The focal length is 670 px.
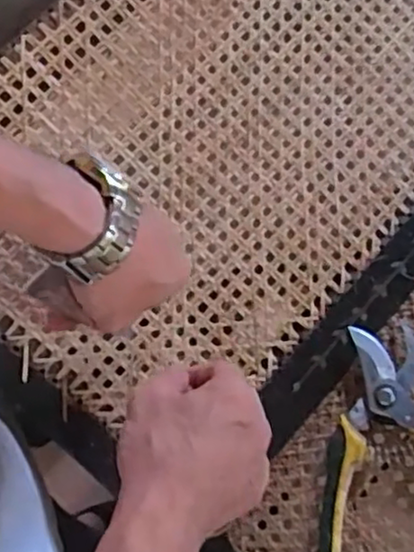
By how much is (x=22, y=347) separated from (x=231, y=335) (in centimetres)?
15.3

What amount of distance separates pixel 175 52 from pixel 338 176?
0.525ft

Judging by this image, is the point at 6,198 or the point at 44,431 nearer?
the point at 6,198

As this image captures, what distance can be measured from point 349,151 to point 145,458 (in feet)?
0.97

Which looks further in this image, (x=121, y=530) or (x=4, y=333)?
(x=4, y=333)

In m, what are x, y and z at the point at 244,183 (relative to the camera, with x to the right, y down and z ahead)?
(0.029, -0.072, 0.517)

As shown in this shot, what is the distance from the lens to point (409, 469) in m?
0.48

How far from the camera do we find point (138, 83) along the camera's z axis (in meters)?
0.50

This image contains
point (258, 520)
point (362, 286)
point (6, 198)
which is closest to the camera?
point (6, 198)

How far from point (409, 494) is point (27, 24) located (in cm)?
43.1

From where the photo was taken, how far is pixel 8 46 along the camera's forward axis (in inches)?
18.95

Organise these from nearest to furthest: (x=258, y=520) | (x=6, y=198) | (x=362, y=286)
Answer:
(x=6, y=198) < (x=258, y=520) < (x=362, y=286)

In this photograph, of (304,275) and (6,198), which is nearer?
(6,198)

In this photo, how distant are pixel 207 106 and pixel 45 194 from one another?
0.698 feet

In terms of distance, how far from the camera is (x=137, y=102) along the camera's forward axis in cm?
49.6

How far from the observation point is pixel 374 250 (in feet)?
1.75

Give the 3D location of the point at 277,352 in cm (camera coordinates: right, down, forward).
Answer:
(5.5, 5.9, 51.9)

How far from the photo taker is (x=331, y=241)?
52.8 centimetres

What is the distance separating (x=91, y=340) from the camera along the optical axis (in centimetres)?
50.4

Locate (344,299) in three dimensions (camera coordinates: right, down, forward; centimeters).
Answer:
(10.8, 1.9, 52.8)

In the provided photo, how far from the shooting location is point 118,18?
49.4 centimetres

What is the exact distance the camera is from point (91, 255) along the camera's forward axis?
354 millimetres

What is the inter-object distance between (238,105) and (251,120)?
1.5cm
